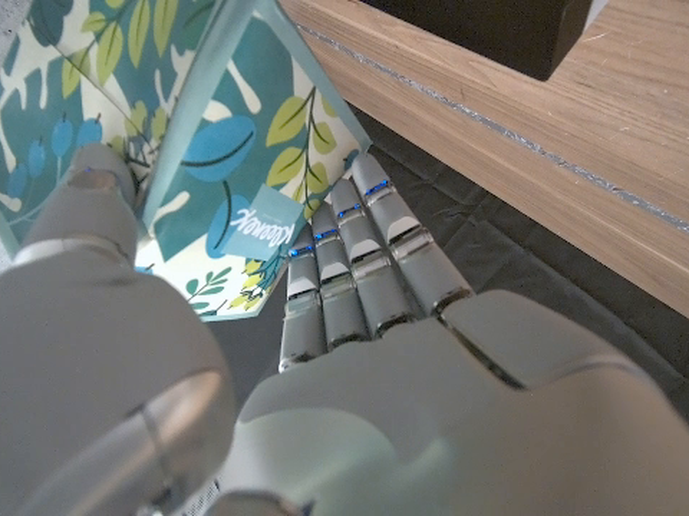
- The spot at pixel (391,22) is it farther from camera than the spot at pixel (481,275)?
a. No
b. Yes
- a
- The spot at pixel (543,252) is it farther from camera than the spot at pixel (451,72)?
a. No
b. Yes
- b
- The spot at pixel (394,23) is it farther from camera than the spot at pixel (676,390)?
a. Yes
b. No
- b
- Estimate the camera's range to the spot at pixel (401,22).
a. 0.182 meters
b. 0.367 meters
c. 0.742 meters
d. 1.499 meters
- b
